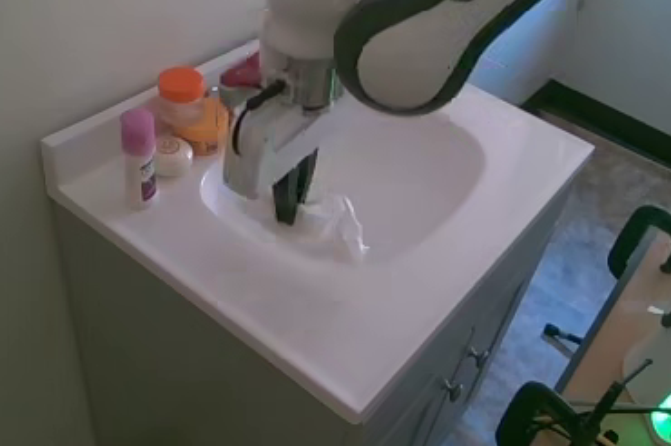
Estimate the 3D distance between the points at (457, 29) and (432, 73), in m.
0.034
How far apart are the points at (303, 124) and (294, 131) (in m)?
0.015
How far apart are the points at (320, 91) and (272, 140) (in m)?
0.060
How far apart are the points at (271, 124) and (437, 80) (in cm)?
17.1
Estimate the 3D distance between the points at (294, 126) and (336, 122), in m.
0.085
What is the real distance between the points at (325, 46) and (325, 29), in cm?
1.6
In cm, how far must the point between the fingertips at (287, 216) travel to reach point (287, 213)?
2.7
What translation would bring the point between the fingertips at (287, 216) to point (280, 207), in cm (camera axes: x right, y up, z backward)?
-0.6, 1.0, 2.6
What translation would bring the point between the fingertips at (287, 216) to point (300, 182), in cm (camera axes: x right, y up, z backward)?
1.6, 3.7, 3.1
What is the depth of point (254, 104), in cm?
60.6
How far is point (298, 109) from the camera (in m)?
0.647
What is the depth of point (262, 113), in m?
0.621
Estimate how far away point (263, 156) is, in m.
0.628
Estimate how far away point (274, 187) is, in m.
0.738
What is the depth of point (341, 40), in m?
0.522
